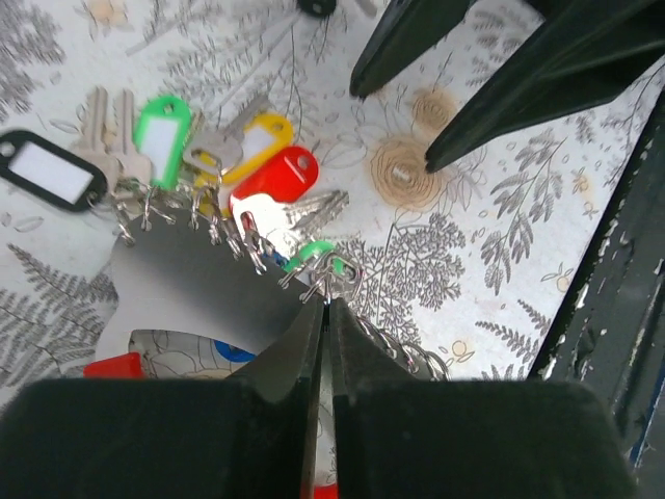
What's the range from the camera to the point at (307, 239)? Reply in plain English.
It's roughly 7.3 inches from the lens.
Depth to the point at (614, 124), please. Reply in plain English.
Roughly 9.8 inches from the viewpoint.
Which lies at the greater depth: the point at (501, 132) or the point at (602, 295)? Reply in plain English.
The point at (602, 295) is the farther one.
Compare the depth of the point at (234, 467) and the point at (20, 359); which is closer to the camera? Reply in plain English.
Should be the point at (234, 467).
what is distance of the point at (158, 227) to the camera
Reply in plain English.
Around 6.3 inches.
